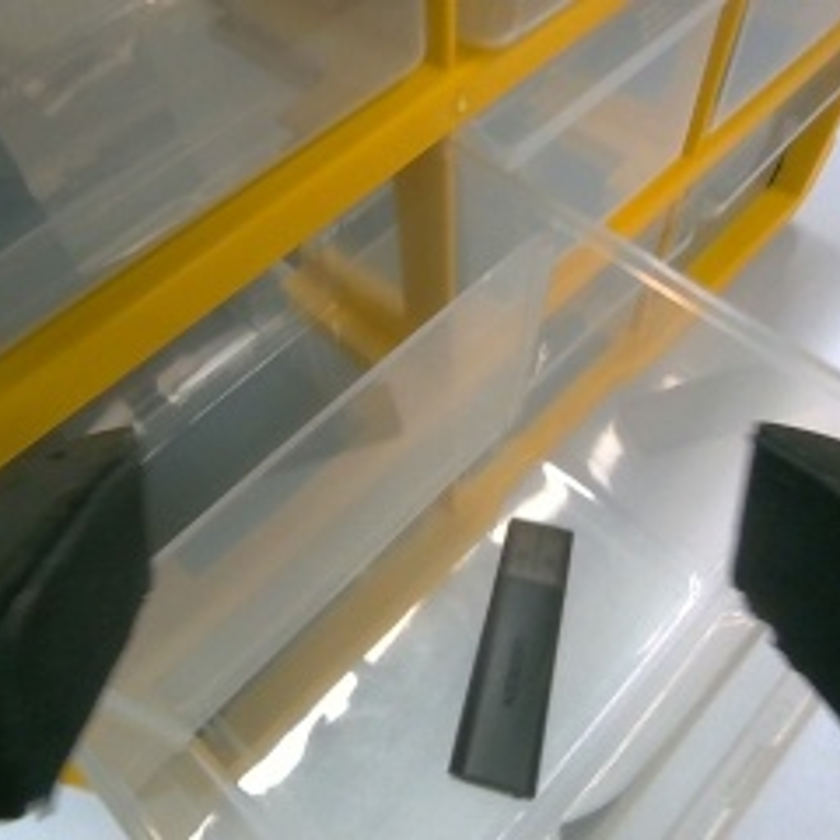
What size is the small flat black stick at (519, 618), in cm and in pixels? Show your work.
Real size ~ 5.8 cm
Edges: (491, 789), (535, 523)
Apparent size = sqrt((535 - 491)**2 + (789 - 523)**2) = 270 px
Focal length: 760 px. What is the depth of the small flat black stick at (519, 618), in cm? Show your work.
Depth = focal length * real size / apparent size = 760 * 5.8 / 270 = 16.3 cm
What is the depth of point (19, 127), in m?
0.09
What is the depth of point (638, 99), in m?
0.21
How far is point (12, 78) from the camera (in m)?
0.09
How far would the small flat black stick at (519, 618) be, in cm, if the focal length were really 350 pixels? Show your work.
Depth = focal length * real size / apparent size = 350 * 5.8 / 270 = 7.5 cm
